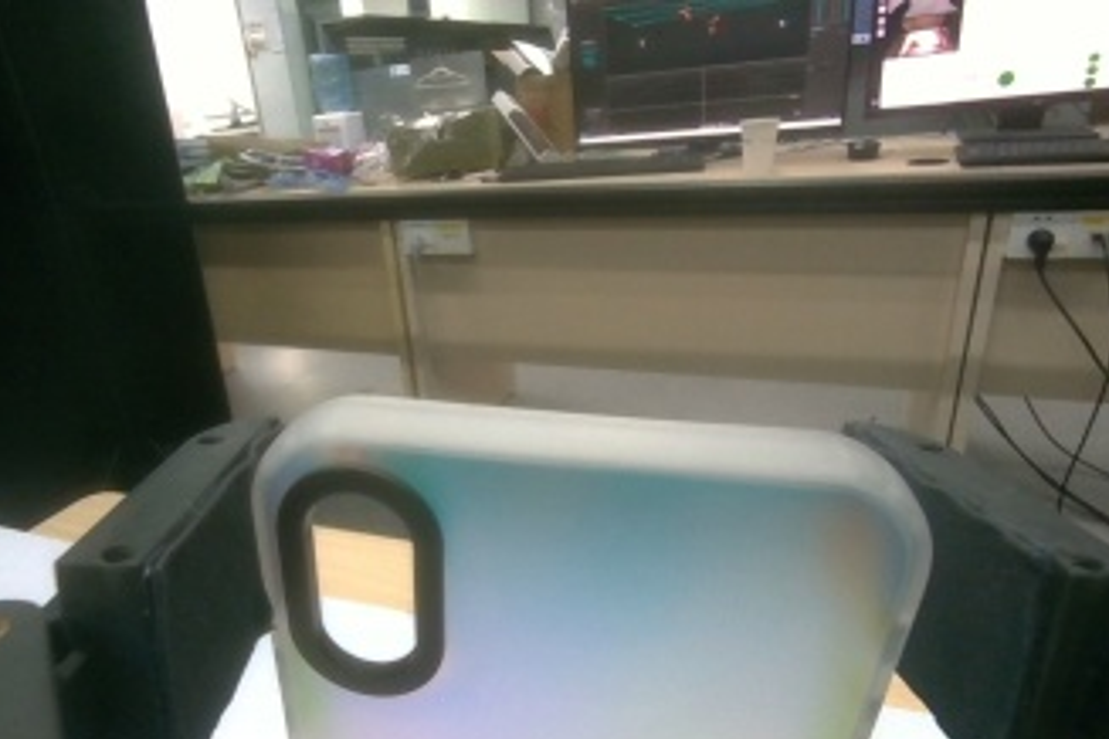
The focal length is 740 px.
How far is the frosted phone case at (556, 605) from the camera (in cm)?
8.0
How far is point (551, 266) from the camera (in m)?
1.626
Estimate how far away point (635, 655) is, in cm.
8.2
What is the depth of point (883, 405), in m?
2.016
